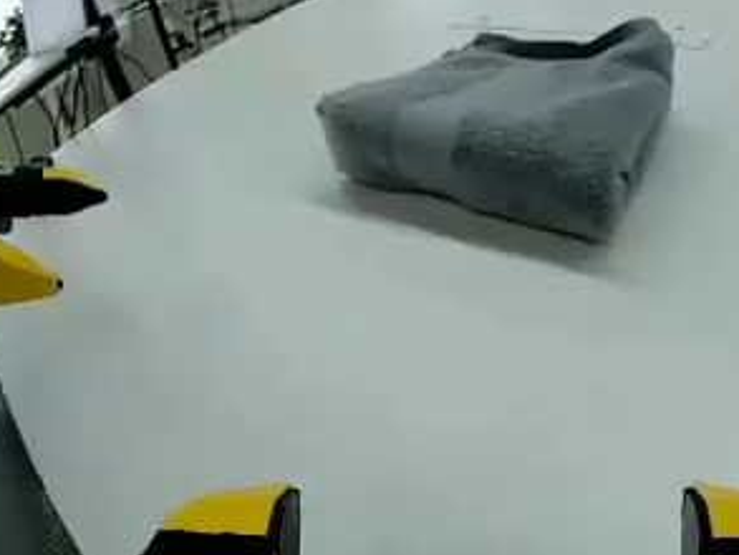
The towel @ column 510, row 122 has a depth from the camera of 256 mm.
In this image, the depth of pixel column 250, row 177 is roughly 405 mm.
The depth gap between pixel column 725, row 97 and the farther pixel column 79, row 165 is 279 mm.
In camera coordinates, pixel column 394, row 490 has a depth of 189 mm.
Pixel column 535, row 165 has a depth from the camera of 241 mm.
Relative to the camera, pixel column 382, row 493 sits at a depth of 190 mm.
